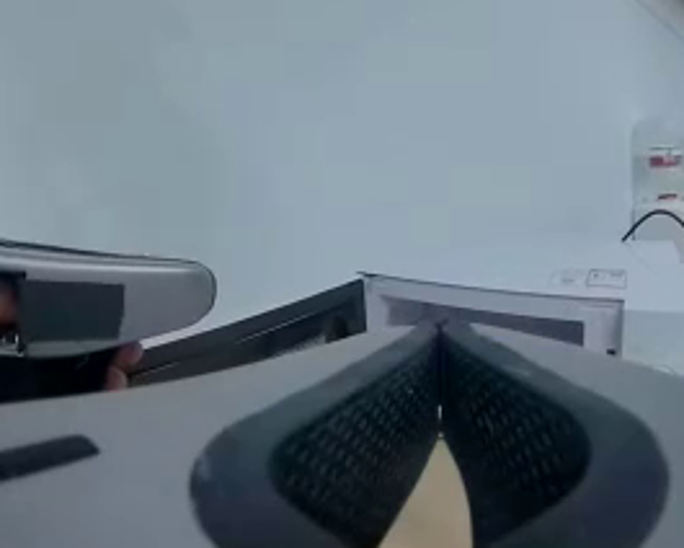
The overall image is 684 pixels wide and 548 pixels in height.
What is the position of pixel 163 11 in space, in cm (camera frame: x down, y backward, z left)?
(-41.6, -57.2, 33.8)

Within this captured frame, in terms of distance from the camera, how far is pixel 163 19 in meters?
0.57

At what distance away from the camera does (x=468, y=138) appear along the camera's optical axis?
0.98 meters

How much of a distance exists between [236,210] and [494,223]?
737 millimetres

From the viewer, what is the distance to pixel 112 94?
0.58m

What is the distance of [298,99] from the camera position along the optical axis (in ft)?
2.40

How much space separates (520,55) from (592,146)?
0.60 metres

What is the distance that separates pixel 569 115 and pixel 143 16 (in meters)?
1.39

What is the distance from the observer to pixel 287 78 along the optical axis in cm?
70.9

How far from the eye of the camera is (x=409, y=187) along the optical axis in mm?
912

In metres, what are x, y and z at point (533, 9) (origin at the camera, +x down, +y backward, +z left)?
(-0.880, -0.999, -0.632)

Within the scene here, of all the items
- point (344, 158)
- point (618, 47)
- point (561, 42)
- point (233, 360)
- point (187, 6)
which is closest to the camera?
point (233, 360)

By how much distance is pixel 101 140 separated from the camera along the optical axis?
1.955 ft

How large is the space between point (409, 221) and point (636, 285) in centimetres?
61.2

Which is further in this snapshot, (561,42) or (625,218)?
(625,218)

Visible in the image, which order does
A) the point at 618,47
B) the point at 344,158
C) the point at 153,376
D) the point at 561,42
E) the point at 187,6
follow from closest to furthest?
the point at 153,376
the point at 187,6
the point at 344,158
the point at 561,42
the point at 618,47

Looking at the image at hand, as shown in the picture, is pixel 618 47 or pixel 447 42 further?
pixel 618 47

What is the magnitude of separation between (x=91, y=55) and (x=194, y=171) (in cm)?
25.9

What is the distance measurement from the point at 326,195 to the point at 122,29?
48.7cm

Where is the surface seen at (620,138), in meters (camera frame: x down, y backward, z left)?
(-0.579, -1.484, -1.337)

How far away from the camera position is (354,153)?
0.82 m

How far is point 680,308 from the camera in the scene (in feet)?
0.96

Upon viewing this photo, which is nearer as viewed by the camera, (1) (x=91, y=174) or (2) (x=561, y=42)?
(1) (x=91, y=174)
